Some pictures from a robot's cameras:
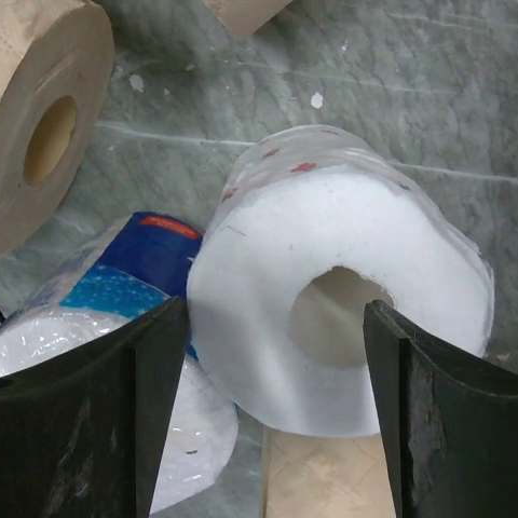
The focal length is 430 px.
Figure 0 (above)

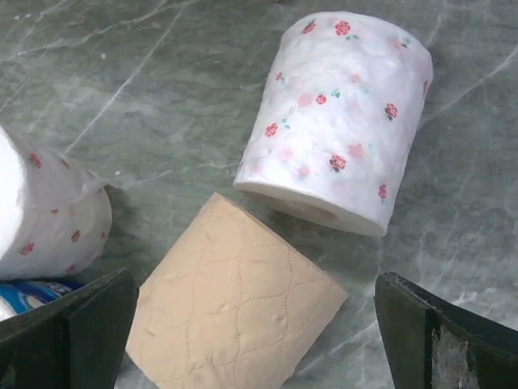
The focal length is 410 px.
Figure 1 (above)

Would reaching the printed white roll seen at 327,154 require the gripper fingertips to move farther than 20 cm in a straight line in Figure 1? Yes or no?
no
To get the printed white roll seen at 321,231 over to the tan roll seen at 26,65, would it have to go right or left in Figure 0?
left
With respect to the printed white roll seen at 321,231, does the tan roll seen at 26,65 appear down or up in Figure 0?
up
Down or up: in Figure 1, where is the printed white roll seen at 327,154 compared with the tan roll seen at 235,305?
up
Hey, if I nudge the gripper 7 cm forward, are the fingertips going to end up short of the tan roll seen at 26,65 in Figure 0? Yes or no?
no
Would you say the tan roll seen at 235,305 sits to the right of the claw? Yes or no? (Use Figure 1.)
no
